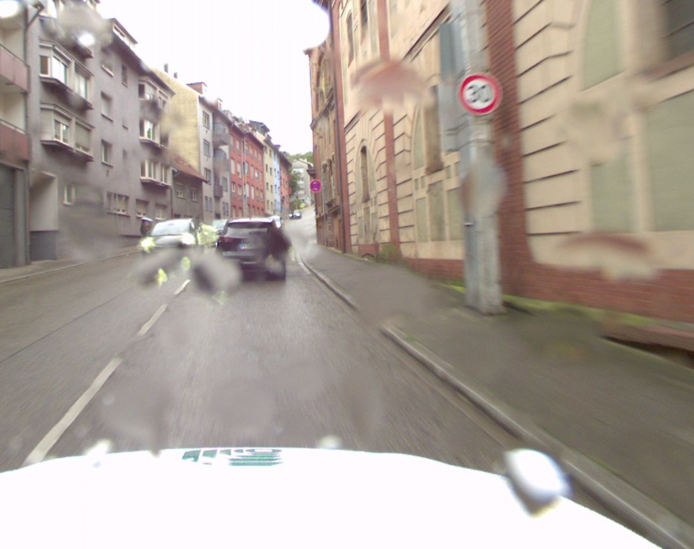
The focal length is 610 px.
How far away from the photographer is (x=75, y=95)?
26.4 m

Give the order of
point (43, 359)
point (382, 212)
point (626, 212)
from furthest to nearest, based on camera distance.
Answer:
point (382, 212)
point (626, 212)
point (43, 359)

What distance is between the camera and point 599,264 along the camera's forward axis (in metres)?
7.53

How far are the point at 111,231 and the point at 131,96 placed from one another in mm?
9836

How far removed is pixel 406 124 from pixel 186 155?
44050 mm

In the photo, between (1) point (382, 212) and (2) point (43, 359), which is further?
(1) point (382, 212)

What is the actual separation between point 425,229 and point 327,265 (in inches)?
188

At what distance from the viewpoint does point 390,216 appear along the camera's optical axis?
55.2 feet

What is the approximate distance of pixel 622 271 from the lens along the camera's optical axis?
7126 mm

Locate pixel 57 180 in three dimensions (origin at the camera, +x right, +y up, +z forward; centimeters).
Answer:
(-1315, 414, 2543)

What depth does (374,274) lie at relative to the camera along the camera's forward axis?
14525 millimetres

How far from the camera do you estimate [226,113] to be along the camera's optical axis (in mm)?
67927

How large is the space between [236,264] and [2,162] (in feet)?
38.8

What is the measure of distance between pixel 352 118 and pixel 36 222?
15.1m

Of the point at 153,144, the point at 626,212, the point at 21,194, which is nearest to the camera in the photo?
the point at 626,212

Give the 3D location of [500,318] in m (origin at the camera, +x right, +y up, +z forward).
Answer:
(1.91, -0.53, 8.74)

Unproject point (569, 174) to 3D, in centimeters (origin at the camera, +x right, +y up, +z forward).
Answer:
(257, 122, 797)

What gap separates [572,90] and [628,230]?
184 centimetres

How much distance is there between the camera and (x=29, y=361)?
632 centimetres

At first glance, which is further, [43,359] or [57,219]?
[57,219]

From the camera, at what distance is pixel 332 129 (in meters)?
26.6

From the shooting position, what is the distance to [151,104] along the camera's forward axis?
132 ft
